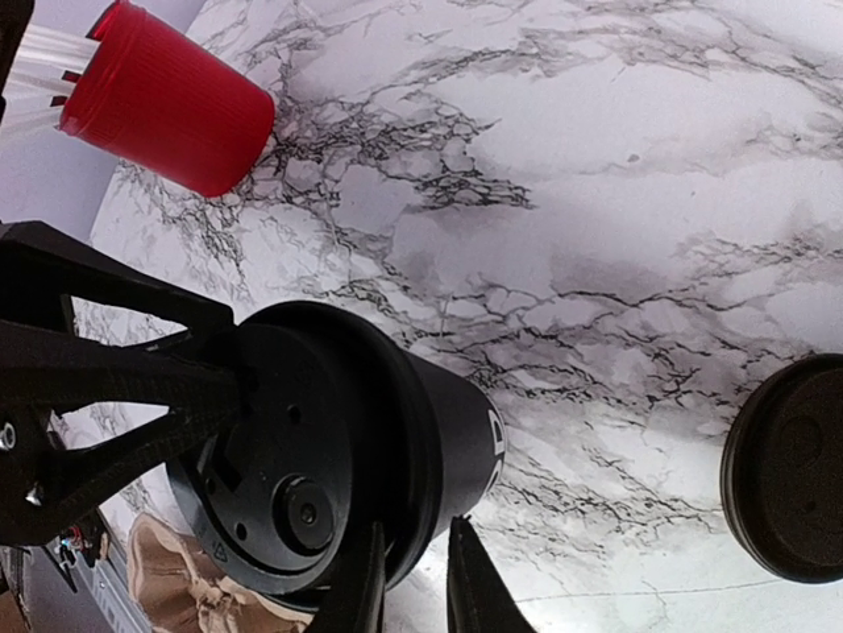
The black lid seen at 783,464 appears at a camera distance of 12 centimeters.
The lateral shift required before the jaws line up with the black lid seen at 783,464 is 13 centimeters right.
